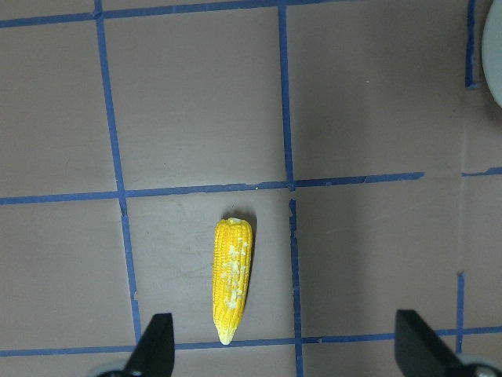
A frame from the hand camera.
To bring the tool in line with the corn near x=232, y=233, nudge it left.
The scene depth at the corn is 48.0 centimetres.
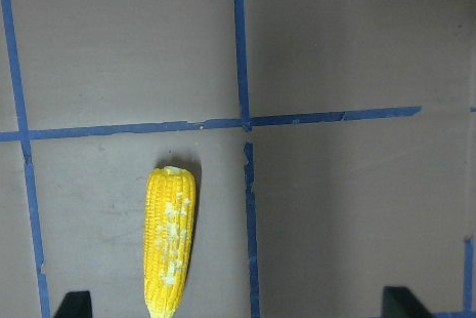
To bring the tool in line with the corn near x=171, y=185, nudge it left.
The scene depth at the corn is 47.6 centimetres.
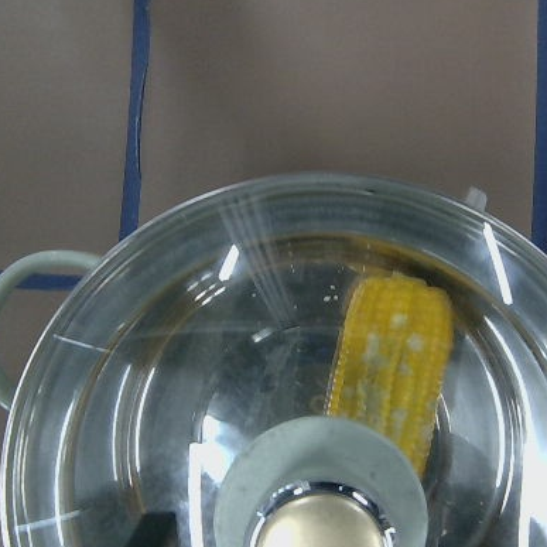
To bring the tool in line with the corn, nudge it right.
The scene depth at the corn is 28.7 centimetres.
